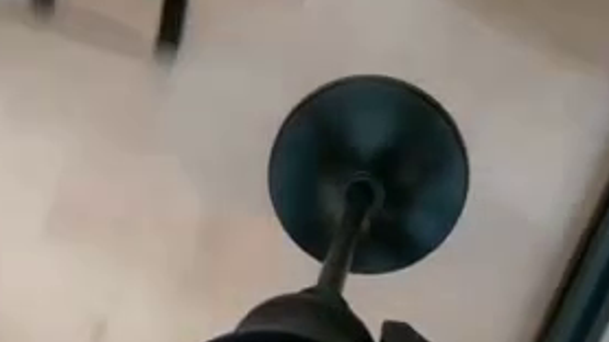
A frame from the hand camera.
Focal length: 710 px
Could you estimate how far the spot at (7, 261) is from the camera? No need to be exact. 13 in
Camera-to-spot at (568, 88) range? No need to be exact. 13 in
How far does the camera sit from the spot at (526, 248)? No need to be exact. 13 in
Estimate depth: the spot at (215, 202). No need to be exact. 13 in
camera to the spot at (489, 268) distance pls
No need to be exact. 13 in
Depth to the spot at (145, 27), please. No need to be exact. 13 in
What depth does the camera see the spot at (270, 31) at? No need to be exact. 13 in
